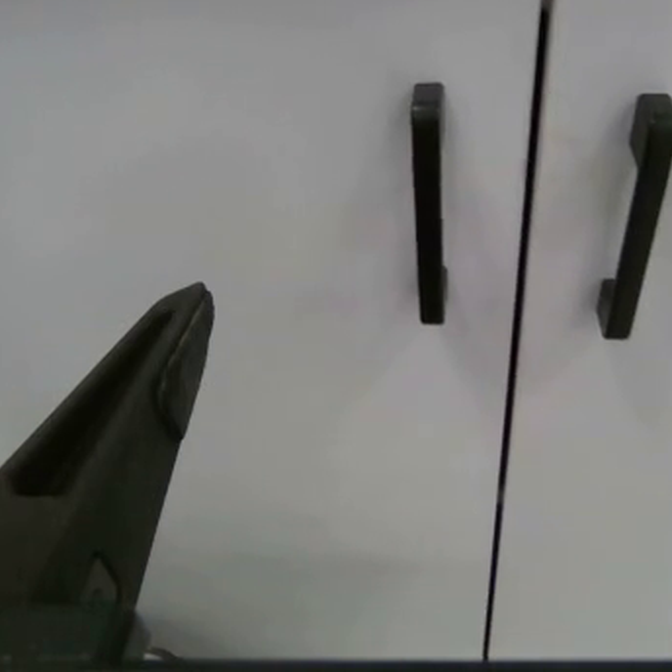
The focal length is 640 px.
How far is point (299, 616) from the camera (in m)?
0.533
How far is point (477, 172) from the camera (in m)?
0.256
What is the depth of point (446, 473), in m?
0.381
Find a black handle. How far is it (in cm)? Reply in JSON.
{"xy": [655, 127], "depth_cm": 21.5}
